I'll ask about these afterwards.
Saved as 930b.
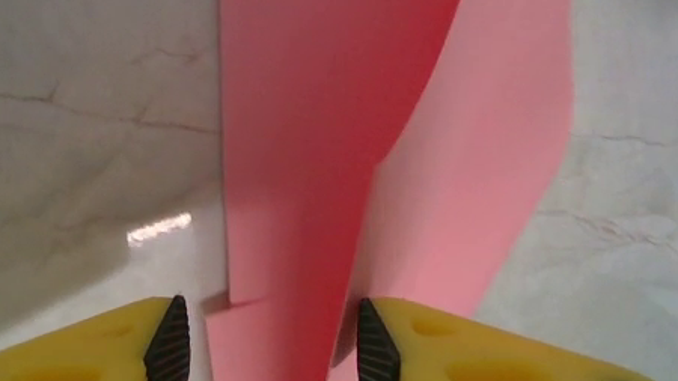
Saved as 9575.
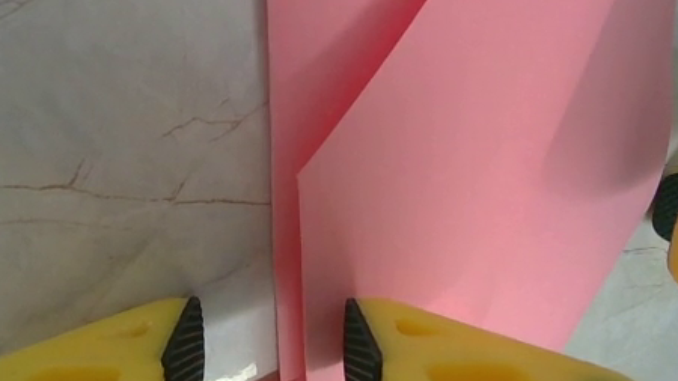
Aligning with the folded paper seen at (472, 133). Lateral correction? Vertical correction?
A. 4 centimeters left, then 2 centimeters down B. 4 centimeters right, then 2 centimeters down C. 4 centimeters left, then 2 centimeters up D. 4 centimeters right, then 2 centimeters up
D.
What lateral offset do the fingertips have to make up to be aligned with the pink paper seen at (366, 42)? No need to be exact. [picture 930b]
2 centimeters right
